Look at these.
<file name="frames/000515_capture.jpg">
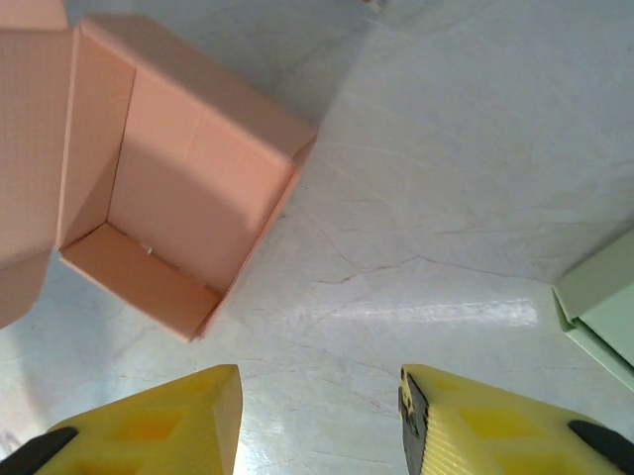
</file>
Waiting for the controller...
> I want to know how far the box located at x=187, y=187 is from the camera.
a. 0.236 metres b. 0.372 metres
a.
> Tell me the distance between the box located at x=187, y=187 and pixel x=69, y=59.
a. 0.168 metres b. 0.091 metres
b.
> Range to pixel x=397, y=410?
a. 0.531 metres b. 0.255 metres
b.
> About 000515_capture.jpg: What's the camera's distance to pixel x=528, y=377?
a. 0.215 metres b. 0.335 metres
a.
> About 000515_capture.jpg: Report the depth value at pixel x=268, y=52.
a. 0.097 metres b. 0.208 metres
b.
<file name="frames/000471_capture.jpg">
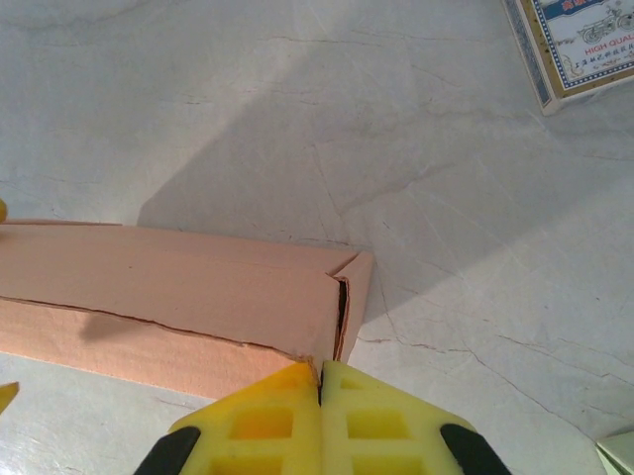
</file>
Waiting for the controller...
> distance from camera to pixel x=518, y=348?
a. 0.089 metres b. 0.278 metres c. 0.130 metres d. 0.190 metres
d.
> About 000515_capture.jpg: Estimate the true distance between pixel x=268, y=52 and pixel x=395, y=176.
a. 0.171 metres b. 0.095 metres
b.
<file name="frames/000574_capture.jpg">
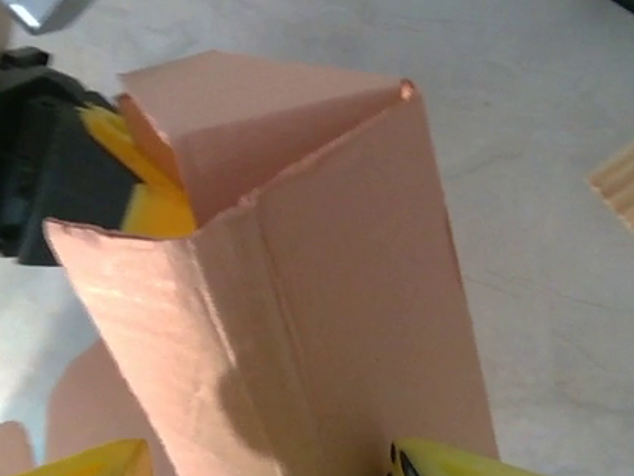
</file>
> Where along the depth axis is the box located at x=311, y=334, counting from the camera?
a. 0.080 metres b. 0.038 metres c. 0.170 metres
a.
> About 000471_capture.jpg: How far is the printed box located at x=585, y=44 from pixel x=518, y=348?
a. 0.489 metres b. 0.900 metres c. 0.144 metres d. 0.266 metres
c.
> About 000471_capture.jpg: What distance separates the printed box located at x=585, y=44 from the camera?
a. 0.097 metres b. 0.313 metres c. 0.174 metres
c.
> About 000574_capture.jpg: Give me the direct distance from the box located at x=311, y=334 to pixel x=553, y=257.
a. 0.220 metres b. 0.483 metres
a.
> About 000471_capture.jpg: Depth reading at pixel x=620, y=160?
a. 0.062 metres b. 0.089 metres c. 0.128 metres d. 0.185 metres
d.
